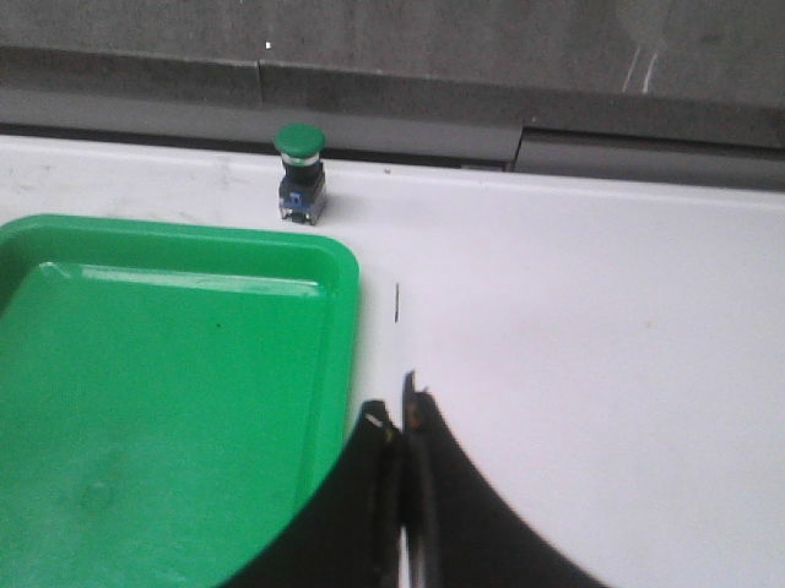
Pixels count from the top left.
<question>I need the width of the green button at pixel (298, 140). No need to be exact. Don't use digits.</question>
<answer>four centimetres</answer>
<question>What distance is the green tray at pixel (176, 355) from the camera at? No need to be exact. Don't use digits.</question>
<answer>forty centimetres</answer>
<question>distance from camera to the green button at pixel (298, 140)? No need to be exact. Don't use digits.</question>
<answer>forty-five centimetres</answer>
